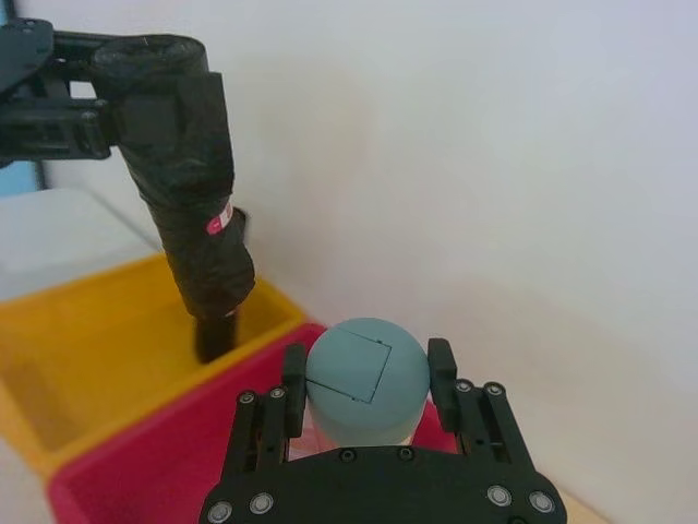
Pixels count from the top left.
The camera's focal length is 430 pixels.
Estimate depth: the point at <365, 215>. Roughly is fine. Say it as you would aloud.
three hundred fifty-five millimetres

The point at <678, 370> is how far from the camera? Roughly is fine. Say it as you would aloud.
two hundred forty-one millimetres

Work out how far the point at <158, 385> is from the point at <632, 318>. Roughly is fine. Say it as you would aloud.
three hundred ninety-one millimetres

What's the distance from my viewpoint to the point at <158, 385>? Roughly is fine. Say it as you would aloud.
four hundred six millimetres

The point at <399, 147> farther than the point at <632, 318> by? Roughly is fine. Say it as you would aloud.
sixty-five millimetres

